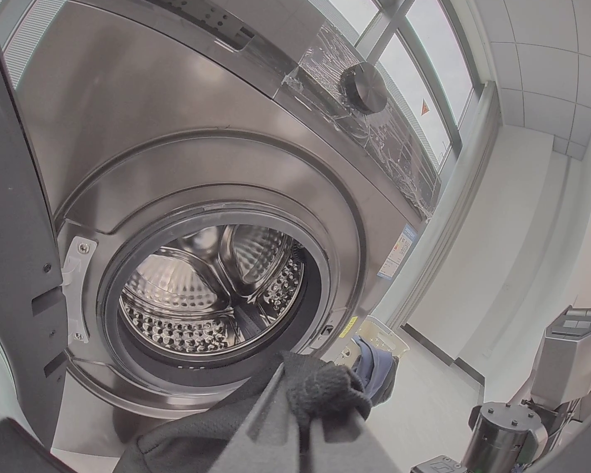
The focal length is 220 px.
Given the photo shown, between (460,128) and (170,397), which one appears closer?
(170,397)

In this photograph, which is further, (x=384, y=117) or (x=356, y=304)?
(x=356, y=304)

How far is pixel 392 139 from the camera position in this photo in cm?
26.1

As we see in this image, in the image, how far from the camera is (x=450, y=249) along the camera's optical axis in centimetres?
201.2

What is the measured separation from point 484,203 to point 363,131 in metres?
2.538

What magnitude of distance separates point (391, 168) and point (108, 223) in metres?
0.332

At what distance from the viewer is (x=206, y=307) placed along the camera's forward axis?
562 mm

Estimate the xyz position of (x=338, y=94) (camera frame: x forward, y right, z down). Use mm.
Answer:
(196, 43, -146)

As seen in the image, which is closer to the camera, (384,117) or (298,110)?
(298,110)

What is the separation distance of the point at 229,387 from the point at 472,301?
2.434 m

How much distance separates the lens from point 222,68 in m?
0.147

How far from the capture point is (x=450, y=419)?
2.832ft

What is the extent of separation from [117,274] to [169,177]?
0.343ft

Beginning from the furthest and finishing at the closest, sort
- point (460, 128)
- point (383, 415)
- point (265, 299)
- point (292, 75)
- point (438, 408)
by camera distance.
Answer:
point (460, 128) → point (438, 408) → point (383, 415) → point (265, 299) → point (292, 75)

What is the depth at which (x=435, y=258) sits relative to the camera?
1831mm

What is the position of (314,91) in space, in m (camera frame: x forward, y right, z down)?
(0.187, 0.018, -0.141)

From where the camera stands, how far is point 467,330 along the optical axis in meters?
1.710

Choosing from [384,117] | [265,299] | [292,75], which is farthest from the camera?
[265,299]

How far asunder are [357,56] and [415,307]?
247.7cm

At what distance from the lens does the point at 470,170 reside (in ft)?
5.420

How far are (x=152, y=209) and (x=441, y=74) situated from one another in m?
2.202

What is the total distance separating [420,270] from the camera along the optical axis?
1.735 meters

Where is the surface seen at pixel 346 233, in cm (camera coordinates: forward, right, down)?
(30.4, 7.2, -0.4)
